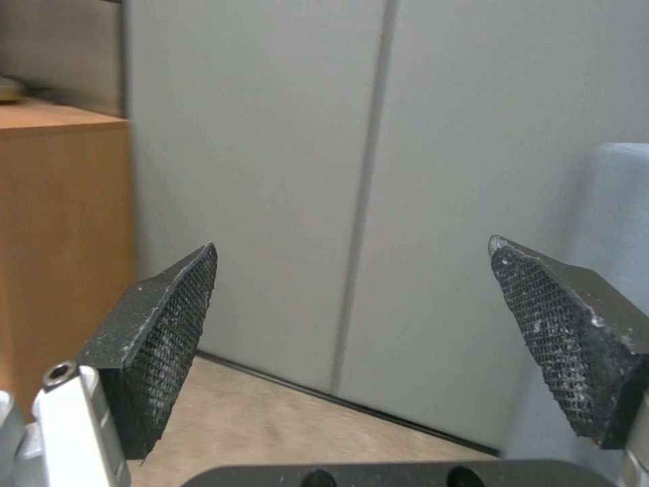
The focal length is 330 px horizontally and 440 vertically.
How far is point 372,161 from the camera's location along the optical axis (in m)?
0.646

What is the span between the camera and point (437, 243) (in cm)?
67.4

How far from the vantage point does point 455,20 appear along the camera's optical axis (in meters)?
0.535

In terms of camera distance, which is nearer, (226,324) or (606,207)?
(606,207)

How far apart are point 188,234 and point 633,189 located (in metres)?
0.871

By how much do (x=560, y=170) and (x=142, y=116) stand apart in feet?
2.781

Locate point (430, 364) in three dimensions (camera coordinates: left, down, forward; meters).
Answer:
(-0.252, 0.214, 0.781)

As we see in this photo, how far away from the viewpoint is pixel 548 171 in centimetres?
57.7

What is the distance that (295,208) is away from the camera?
2.367 feet

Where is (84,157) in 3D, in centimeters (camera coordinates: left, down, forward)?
(45.5, -12.4, 61.8)

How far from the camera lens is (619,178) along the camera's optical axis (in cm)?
53.2

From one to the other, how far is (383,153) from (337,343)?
0.375m

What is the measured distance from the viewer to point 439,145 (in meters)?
0.607

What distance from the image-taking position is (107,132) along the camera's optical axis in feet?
2.192

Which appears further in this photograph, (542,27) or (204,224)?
(204,224)

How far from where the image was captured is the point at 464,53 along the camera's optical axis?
21.59 inches

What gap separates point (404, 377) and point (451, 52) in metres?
0.557

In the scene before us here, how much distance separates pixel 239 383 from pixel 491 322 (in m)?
0.641

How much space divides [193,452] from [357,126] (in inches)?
24.23

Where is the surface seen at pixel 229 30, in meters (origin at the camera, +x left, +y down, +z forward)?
(0.182, -0.307, 0.626)
